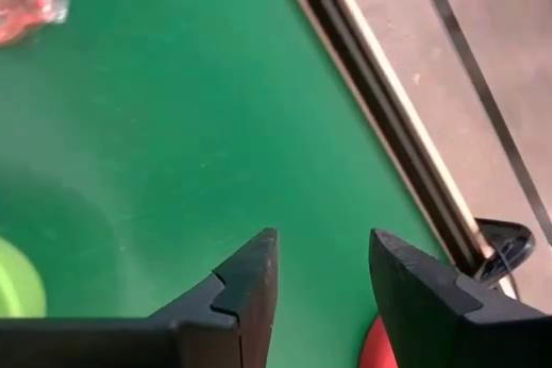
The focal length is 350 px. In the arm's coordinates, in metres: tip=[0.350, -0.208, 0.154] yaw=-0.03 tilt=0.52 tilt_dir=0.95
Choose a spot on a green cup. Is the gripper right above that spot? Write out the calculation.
Green cup: at (1, 286)
Where the gripper would land: (249, 227)
Gap right in the picture ≈ -0.113 m
Gap up in the picture ≈ -0.017 m
Picture right, in the arm's axes = (cos(yaw), sin(yaw)) = (cos(-0.03), sin(-0.03)) = (1.000, -0.030)
Picture up, in the arm's axes = (-sin(yaw), cos(yaw)) = (0.030, 1.000)
Move = gap right × picture right + gap up × picture up = -0.113 × (1.000, -0.030) + (-0.017) × (0.030, 1.000) = (-0.114, -0.014) m
Goal = tip + move = (0.350, -0.208) + (-0.114, -0.014) = (0.236, -0.222) m
Length of the move = √((-0.114)² + (-0.014)²) = 0.115 m
Lined up (within 0.02 m)? 0.115 ≥ 0.02, so no
